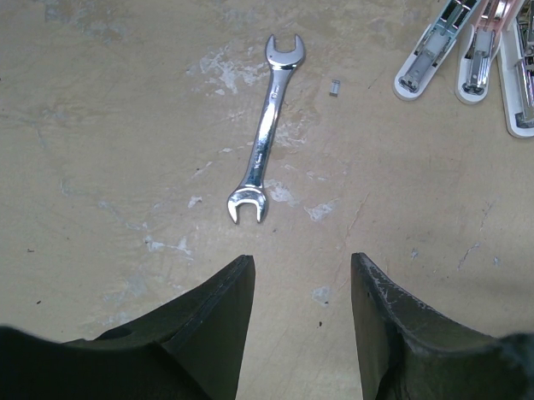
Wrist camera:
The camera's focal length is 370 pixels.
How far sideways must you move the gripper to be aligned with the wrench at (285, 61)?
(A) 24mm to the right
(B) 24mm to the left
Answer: B
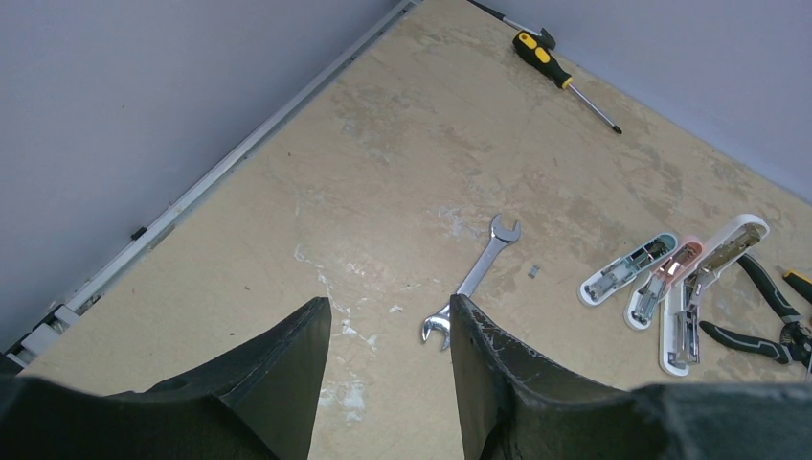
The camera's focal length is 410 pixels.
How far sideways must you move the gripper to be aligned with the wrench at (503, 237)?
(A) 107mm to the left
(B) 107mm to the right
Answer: B
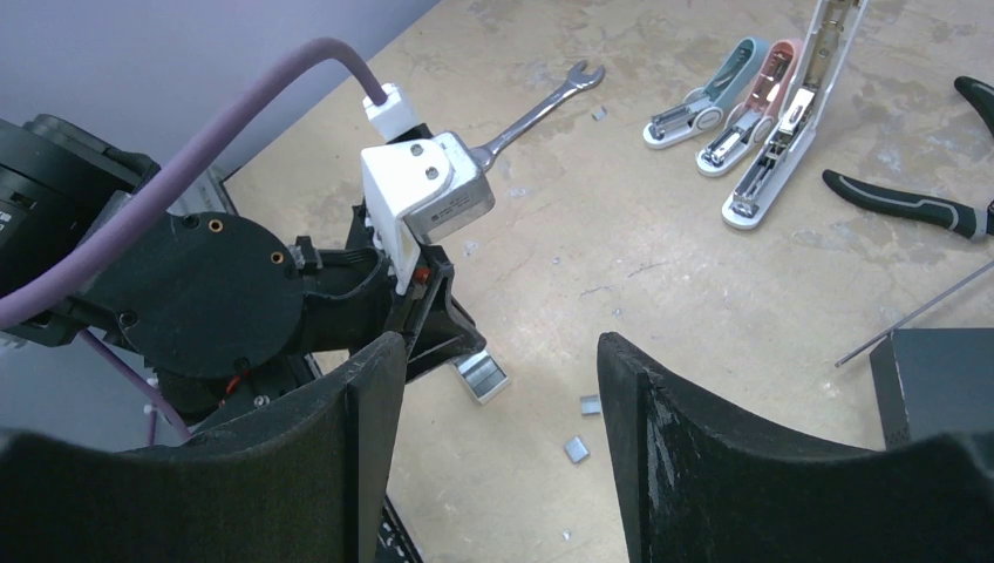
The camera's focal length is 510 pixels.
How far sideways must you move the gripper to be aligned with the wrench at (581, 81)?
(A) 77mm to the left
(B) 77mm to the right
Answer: B
